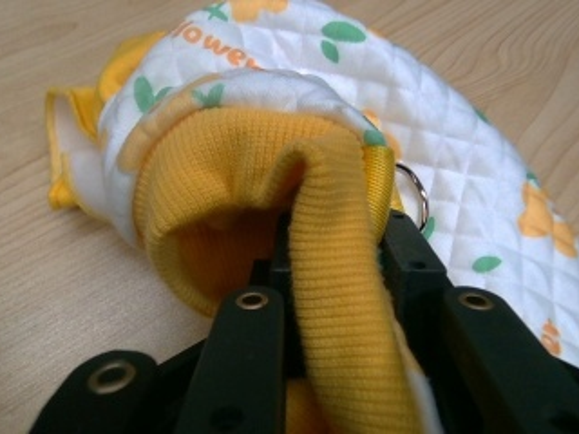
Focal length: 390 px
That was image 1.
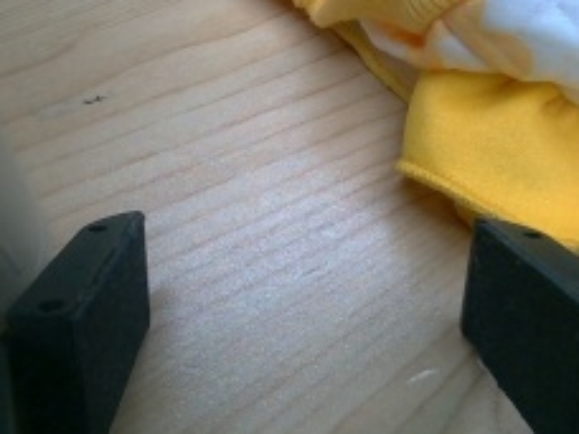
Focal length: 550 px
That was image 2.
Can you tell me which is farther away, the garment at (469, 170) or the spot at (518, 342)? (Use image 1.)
the garment at (469, 170)

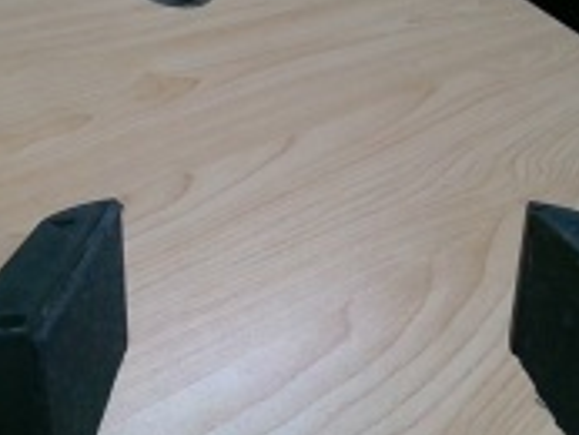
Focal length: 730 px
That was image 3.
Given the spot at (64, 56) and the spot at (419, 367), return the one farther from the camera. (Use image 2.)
the spot at (64, 56)

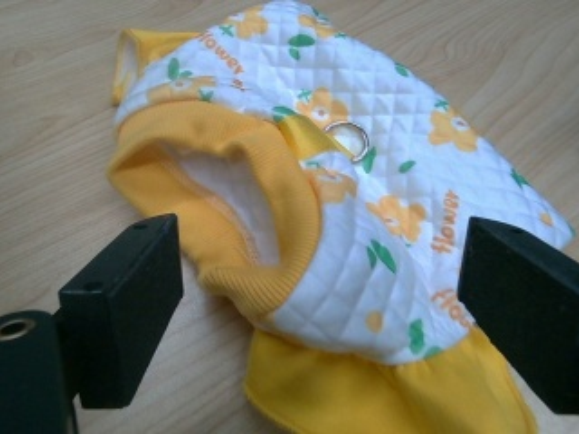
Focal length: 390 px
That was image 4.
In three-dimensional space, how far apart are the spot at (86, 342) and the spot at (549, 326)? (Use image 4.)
approx. 8.1 centimetres

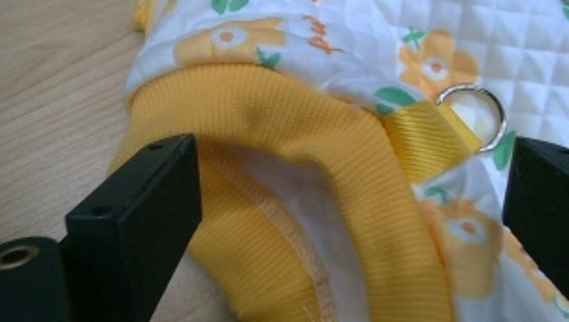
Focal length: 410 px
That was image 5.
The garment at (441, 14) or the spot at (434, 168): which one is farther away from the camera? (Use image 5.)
the garment at (441, 14)

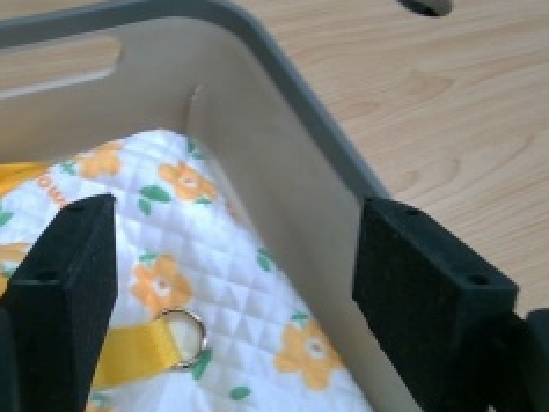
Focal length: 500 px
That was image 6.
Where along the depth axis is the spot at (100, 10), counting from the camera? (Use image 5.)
approx. 16.6 centimetres

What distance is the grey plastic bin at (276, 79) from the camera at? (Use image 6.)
approx. 21.6 centimetres

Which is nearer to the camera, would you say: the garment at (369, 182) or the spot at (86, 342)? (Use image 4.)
the spot at (86, 342)

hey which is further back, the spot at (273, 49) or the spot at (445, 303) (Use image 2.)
the spot at (273, 49)

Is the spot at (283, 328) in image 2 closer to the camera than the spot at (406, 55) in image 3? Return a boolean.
true

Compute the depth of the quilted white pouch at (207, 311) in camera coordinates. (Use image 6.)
approx. 20.7 centimetres

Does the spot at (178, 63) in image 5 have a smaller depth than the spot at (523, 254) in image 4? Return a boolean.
false

